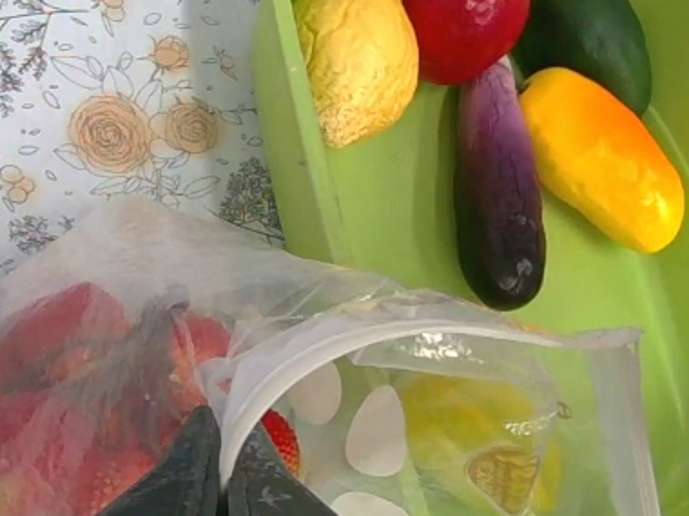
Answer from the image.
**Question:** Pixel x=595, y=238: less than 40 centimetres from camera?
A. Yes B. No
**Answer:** B. No

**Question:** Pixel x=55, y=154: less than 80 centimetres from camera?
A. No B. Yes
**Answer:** B. Yes

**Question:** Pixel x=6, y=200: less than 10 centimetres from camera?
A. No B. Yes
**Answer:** A. No

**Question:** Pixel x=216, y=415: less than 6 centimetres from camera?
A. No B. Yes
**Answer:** A. No

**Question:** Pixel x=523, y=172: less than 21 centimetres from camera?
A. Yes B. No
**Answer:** B. No

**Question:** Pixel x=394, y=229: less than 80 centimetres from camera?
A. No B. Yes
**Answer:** B. Yes

